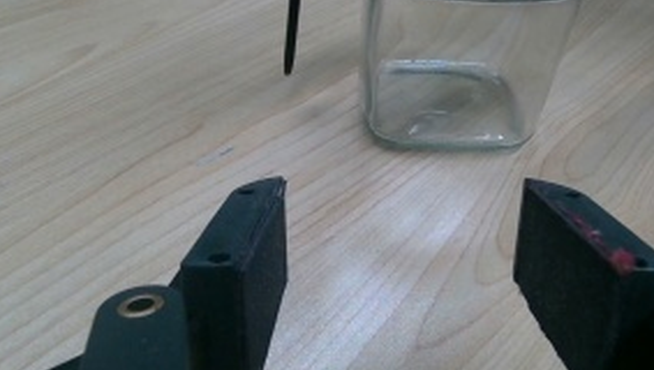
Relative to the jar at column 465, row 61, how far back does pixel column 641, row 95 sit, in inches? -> 2.3
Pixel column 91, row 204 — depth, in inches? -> 7.2
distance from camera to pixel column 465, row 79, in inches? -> 7.0
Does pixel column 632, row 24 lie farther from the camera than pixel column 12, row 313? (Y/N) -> Y
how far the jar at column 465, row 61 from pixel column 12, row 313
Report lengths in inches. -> 6.4
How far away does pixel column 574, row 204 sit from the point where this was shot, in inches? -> 3.4
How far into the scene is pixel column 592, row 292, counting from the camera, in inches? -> 2.9
